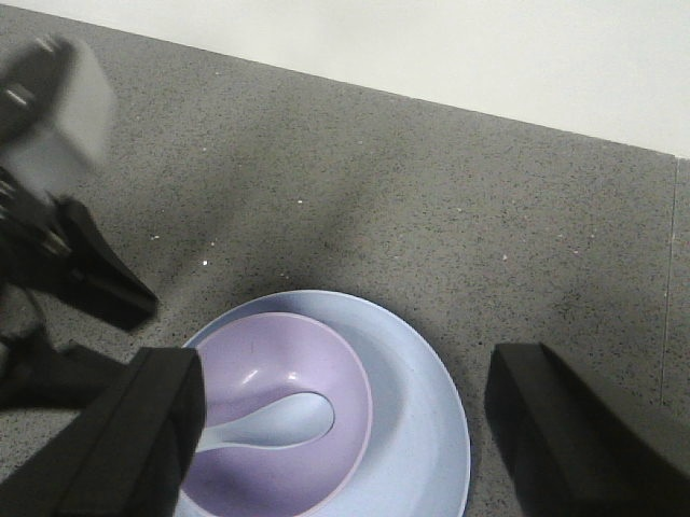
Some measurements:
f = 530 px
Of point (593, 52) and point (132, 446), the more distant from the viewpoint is point (593, 52).
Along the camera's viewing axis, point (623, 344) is 422 millimetres out.
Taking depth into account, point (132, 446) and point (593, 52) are 522 millimetres apart.
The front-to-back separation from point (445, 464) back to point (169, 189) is 181 millimetres.
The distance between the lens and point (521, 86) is 544 millimetres.
